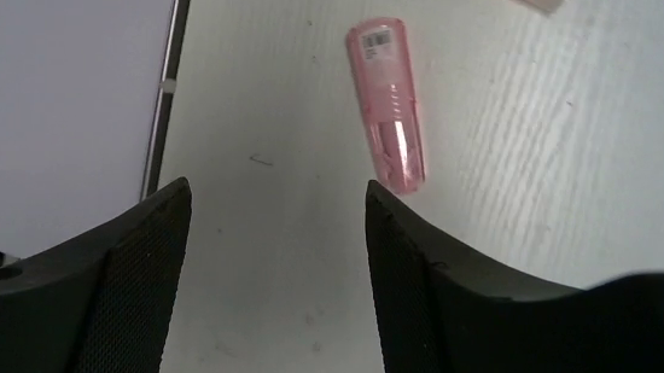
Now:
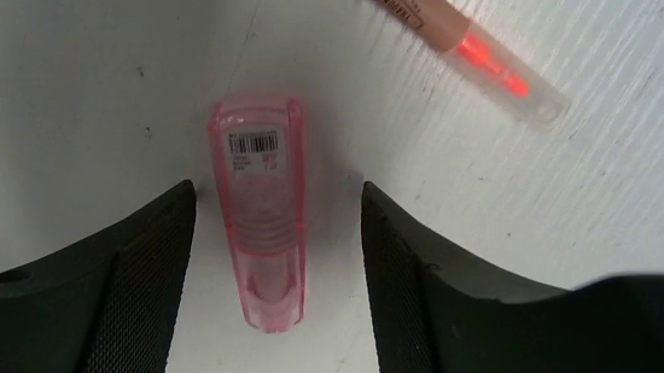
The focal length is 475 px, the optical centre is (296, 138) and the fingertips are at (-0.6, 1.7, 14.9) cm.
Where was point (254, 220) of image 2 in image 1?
[382, 93]
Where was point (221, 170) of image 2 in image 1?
[359, 63]
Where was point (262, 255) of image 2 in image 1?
[389, 120]
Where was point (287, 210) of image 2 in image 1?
[403, 85]
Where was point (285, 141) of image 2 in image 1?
[395, 36]
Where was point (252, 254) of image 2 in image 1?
[382, 120]
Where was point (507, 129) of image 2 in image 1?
[538, 18]
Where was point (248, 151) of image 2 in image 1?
[374, 45]
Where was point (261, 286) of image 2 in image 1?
[390, 147]
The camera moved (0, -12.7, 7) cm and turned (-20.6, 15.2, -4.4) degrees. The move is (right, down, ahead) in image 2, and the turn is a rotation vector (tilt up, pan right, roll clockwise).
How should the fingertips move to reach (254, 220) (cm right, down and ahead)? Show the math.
Match in image 1: (382, 93)
Lens distortion: small
Without the rotation = (382, 93) rotated by (20.6, -15.2, 4.4) degrees = (267, -90)
Parallax in y = -90 - 220 = -310 px
Pixels from centre = -90 - 138 = -228 px
Depth = (focal length * move down - pixels from centre * move ahead) / parallax = (475 * (-12.7) - (-228) * 7) / (-310) = (-6032.5 - (-1596)) / (-310) = -4436.5 / (-310) = 14.3 cm
Right of the camera = (x - centre x) * depth / focal length = (254 - 296) * 14.3 / 475 = -1.3 cm
Down from the camera = (y - centre y) * depth / focal length = (220 - 138) * 14.3 / 475 = 2.5 cm
Offset = (right, down, depth) - fingertips = (-1.3, 2.5, 14.3) - (-0.6, 1.7, 14.9) = (-0.7, 0.8, -0.6) cm
Between the fingers? yes
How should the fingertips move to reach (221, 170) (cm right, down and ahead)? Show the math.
Match in image 1: (359, 63)
Lens distortion: small
Without the rotation = (359, 63) rotated by (20.6, -15.2, 4.4) degrees = (244, -131)
Parallax in y = -131 - 170 = -301 px
Pixels from centre = -131 - 138 = -269 px
Depth = (focal length * move down - pixels from centre * move ahead) / parallax = (475 * (-12.7) - (-269) * 7) / (-301) = (-6032.5 - (-1883)) / (-301) = -4149.5 / (-301) = 13.8 cm
Right of the camera = (x - centre x) * depth / focal length = (221 - 296) * 13.8 / 475 = -2.2 cm
Down from the camera = (y - centre y) * depth / focal length = (170 - 138) * 13.8 / 475 = 0.9 cm
Offset = (right, down, depth) - fingertips = (-2.2, 0.9, 13.8) - (-0.6, 1.7, 14.9) = (-1.6, -0.8, -1.1) cm
Between the fingers? maybe
